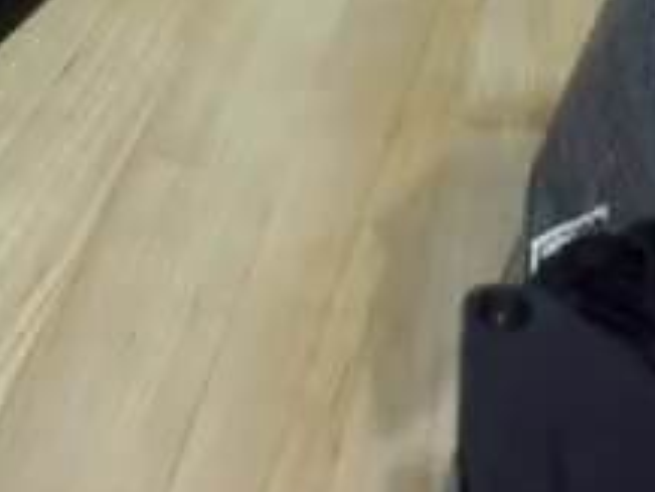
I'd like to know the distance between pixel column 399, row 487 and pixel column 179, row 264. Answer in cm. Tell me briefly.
Best guess: 8.7 cm.
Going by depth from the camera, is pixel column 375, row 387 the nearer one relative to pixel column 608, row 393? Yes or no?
no
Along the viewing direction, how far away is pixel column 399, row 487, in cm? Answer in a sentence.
I'd estimate 24.7 cm.
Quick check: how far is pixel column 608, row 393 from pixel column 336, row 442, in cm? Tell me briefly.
Best guess: 11.8 cm.
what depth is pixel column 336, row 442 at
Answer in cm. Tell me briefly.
Close to 25.6 cm.
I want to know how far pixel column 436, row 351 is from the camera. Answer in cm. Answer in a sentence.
Its depth is about 27.0 cm.
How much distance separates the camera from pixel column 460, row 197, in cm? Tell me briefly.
About 30.2 cm from the camera.
